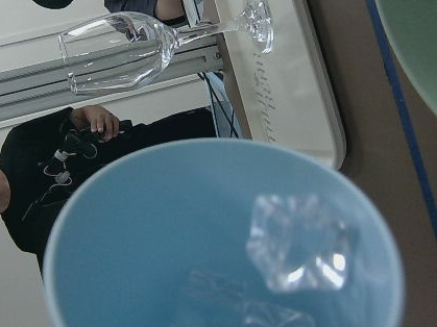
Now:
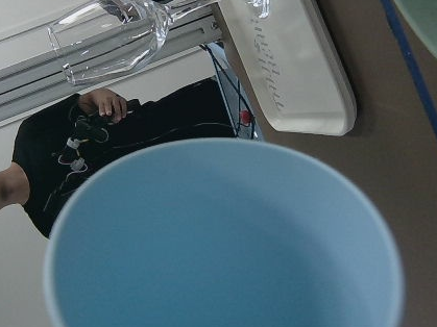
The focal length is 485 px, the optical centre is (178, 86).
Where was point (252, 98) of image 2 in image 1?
[245, 130]
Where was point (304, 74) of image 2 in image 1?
[299, 111]
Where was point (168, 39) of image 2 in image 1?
[171, 62]
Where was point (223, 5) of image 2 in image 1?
[228, 37]
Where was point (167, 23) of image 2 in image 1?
[173, 46]
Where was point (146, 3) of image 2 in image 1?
[156, 25]
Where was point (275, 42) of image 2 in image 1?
[275, 77]
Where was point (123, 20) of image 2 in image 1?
[131, 38]
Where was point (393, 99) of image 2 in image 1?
[382, 143]
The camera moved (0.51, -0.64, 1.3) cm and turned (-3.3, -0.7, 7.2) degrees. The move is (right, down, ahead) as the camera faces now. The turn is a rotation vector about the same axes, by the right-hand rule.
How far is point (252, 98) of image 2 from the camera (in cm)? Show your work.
Match in image 1: (245, 130)
Lens distortion: small
Corrected for the turn = (245, 130) rotated by (3.3, 0.7, -7.2) degrees = (254, 93)
Parallax in y = 93 − 98 = -5 px, too small to triangulate
Depth ≈ 64.1 cm
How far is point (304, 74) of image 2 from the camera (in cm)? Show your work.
Match in image 1: (299, 111)
Lens distortion: small
Corrected for the turn = (299, 111) rotated by (3.3, 0.7, -7.2) degrees = (306, 67)
Parallax in y = 67 − 74 = -7 px, too small to triangulate
Depth ≈ 43.0 cm
